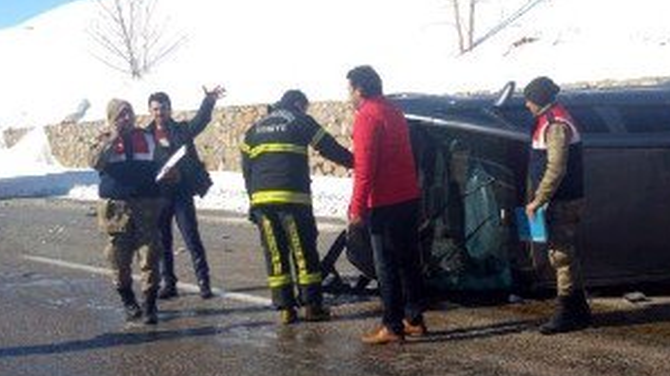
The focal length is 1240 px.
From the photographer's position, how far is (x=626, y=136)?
8885mm

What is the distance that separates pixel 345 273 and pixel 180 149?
231 centimetres

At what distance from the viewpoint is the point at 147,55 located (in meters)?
50.4

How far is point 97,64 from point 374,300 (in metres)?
48.0

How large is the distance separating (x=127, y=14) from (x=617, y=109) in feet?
154

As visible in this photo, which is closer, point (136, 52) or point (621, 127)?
point (621, 127)

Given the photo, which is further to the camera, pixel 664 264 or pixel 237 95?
pixel 237 95

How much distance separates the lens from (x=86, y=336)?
8735mm

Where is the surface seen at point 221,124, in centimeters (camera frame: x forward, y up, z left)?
(3080, 155, 280)

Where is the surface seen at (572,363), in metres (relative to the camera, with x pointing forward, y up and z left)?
(7.07, -1.01, -1.37)

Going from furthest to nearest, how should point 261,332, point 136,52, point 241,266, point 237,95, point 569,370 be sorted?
point 136,52 → point 237,95 → point 241,266 → point 261,332 → point 569,370

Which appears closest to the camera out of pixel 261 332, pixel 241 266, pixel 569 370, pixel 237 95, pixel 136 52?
pixel 569 370

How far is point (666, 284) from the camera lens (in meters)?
9.57

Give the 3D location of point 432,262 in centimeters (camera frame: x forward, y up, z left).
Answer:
(947, -57, -75)

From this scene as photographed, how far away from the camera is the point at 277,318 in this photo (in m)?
9.11

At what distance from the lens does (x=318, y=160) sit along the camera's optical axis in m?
26.3

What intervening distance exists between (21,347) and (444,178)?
3.32 meters

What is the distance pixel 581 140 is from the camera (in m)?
8.53

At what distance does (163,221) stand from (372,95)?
2.64 m

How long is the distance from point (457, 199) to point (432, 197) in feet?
0.62

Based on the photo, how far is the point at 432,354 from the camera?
7.52 meters

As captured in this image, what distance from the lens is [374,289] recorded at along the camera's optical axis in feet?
33.9

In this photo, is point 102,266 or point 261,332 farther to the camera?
point 102,266
